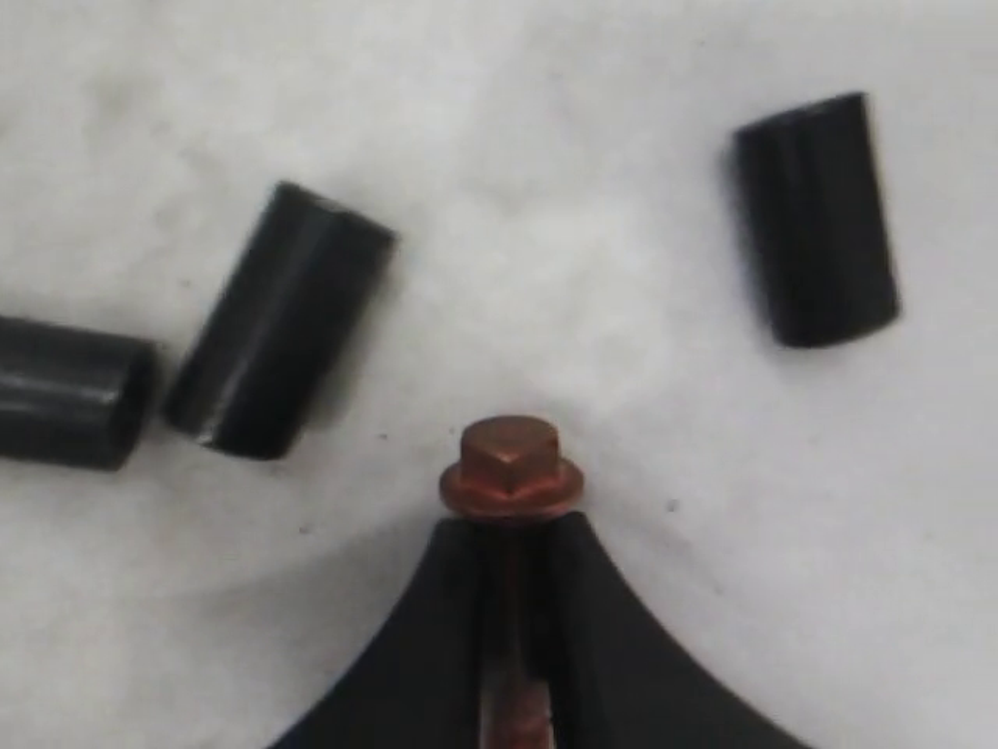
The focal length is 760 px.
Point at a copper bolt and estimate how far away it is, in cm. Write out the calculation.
Pixel: (510, 476)
Edges: (448, 469), (577, 469)
Apparent span = 577 − 448 = 129 px
Actual span ≈ 1.8 cm
Distance from the camera = focal length × actual span / apparent span = 760 × 1.8 / 129 = 10.6 cm
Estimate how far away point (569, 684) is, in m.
0.090
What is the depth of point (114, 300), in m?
0.115
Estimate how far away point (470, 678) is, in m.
0.082
